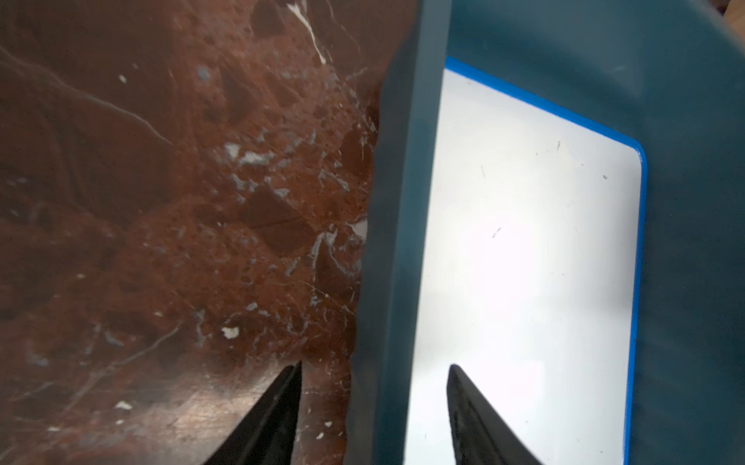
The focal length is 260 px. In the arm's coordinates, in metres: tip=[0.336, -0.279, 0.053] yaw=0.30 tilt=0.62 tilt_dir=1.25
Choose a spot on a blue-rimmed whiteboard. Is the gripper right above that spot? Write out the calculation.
Blue-rimmed whiteboard: pixel (529, 297)
Going straight down, the gripper lands at: (341, 340)
Error right in the image ≈ 0.101 m
Error up in the image ≈ 0.016 m
Image right, in the arm's axes = (cos(yaw), sin(yaw)) = (cos(0.30), sin(0.30)) = (0.955, 0.296)
Image up, in the arm's axes = (-sin(yaw), cos(yaw)) = (-0.296, 0.955)
Move = error right · image right + error up · image up = 0.101 · (0.955, 0.296) + 0.016 · (-0.296, 0.955) = (0.092, 0.045) m
New position = tip + move = (0.336, -0.279) + (0.092, 0.045) = (0.428, -0.234) m
Distance to move = √(0.092² + 0.045²) = 0.102 m
Lined up (within 0.02 m)? 0.102 ≥ 0.02, so no
